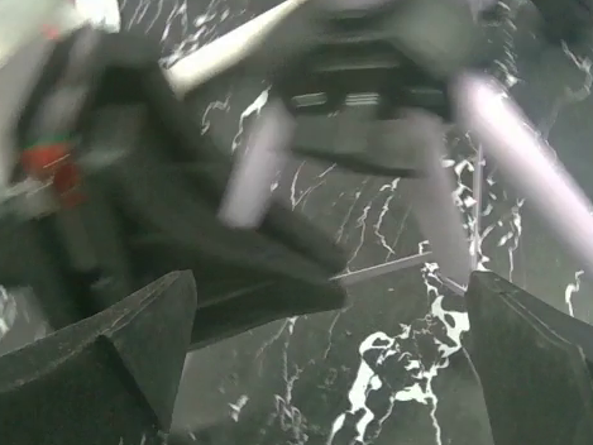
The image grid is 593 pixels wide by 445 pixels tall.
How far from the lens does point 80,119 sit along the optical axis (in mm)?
143

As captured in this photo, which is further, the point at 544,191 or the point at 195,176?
the point at 195,176

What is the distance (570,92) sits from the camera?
367 mm

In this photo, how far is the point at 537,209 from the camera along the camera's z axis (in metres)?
0.14

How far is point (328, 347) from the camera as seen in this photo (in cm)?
35.6

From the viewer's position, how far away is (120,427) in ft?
0.32

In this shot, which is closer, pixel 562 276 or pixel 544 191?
pixel 544 191

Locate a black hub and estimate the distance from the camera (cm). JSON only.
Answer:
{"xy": [368, 66], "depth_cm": 12.8}

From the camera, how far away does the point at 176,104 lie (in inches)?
7.01

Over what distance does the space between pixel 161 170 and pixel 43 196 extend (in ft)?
0.11

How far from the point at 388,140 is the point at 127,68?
8.1 cm

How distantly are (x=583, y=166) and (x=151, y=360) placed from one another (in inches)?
12.68

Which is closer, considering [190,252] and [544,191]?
[544,191]

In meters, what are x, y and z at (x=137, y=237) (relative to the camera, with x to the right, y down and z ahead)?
(-0.045, 0.004, 0.161)

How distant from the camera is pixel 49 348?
9.4 cm

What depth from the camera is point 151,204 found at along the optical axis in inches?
5.90

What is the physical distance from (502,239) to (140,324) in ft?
0.94

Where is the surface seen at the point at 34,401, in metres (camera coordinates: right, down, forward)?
(-0.033, 0.022, 0.071)
